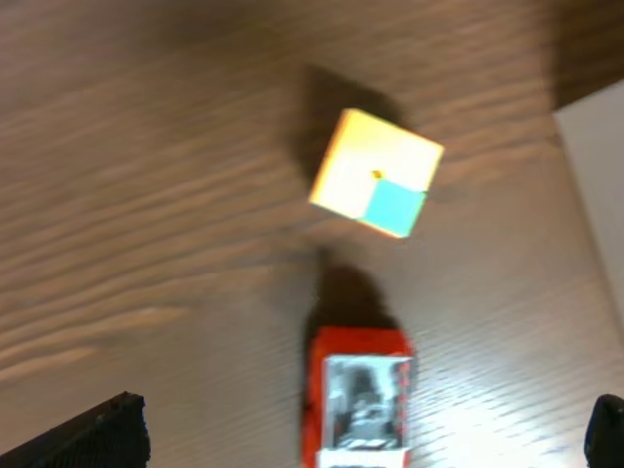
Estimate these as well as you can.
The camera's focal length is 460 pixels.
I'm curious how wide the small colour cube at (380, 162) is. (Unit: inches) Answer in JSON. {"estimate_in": 2.0}
